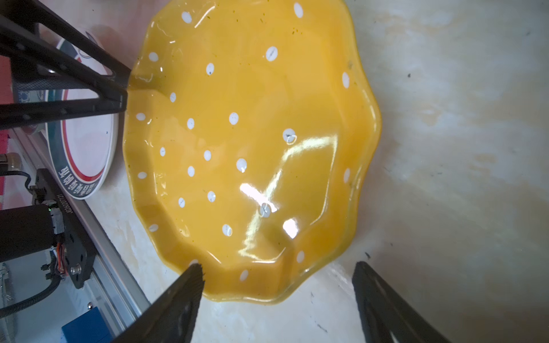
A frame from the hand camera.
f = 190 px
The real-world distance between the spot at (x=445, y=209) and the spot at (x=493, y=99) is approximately 5cm.
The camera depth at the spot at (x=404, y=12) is 9cm.
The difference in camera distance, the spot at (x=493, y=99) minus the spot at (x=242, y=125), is -5cm.
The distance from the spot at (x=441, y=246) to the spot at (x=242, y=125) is 12cm.
